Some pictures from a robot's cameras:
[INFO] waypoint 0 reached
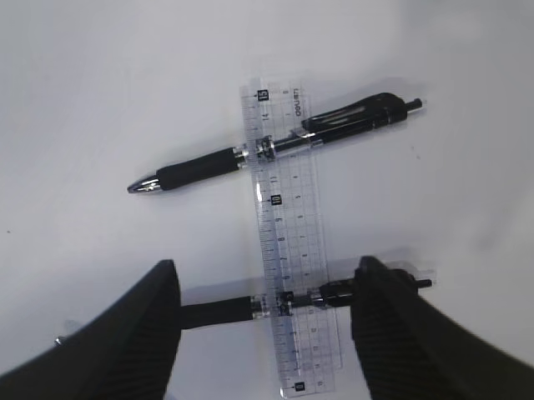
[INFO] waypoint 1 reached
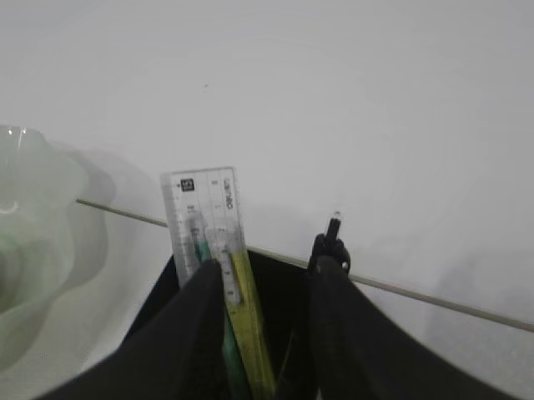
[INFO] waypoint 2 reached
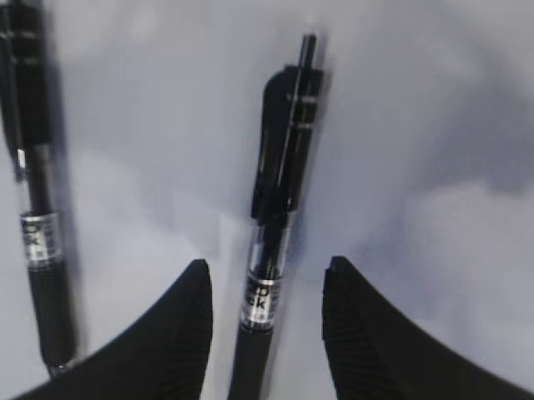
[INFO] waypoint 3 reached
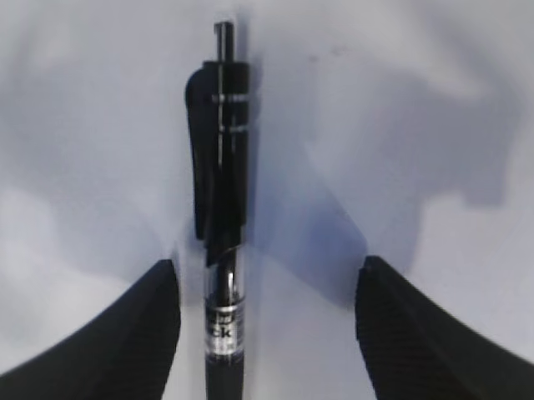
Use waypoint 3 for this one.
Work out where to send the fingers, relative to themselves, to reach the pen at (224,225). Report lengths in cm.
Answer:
Left by 1 cm, up by 2 cm, back by 0 cm
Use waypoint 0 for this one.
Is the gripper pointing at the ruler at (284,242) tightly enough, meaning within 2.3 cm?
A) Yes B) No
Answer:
B
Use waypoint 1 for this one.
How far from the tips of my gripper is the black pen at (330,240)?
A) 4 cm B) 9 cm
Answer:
A
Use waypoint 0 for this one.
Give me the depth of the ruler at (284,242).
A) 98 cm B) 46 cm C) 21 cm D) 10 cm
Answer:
C
